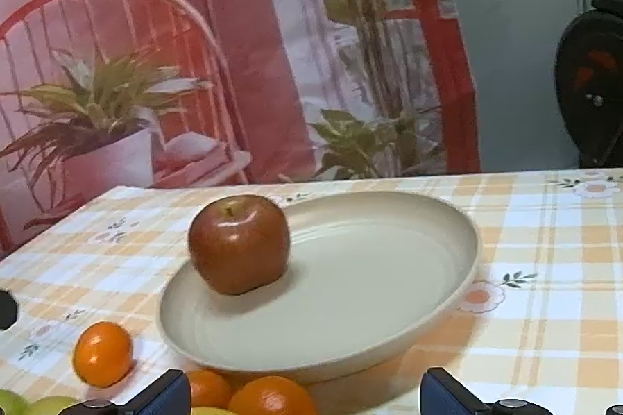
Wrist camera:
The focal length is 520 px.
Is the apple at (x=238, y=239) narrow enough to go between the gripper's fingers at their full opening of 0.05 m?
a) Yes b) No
b)
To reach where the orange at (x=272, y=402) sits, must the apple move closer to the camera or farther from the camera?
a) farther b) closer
b)
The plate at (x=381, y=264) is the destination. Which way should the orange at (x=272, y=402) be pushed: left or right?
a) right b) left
a)
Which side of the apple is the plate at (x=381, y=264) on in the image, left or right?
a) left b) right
b)
